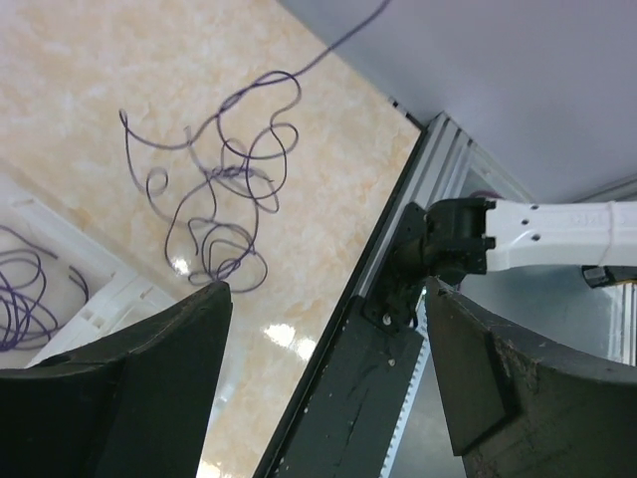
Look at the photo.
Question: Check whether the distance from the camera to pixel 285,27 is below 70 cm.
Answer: Yep.

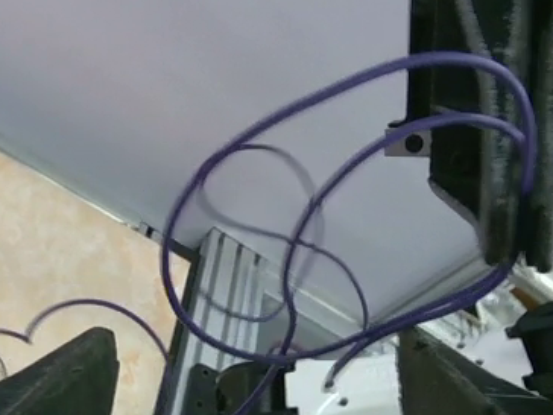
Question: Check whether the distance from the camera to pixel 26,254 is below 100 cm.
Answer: Yep.

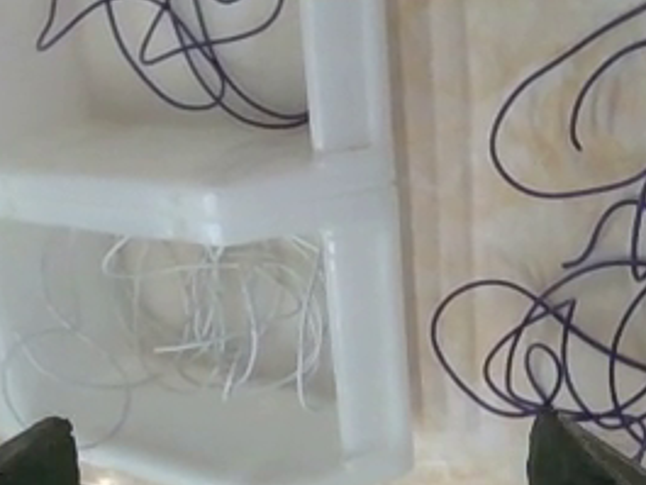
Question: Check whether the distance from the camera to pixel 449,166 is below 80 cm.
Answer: Yep.

